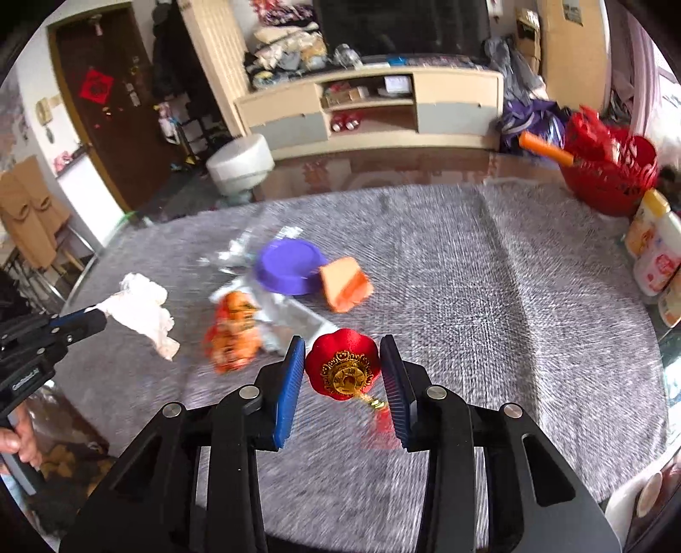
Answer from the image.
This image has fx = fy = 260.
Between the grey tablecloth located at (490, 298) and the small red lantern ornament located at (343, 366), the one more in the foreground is the small red lantern ornament.
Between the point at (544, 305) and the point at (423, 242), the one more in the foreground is the point at (544, 305).
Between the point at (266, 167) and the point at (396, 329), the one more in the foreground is the point at (396, 329).
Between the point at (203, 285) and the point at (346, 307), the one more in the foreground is the point at (346, 307).
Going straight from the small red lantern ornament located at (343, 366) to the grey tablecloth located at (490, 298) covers 6.7 inches.
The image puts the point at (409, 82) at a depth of 39.8 inches.
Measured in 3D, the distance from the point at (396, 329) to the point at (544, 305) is 5.8 inches.
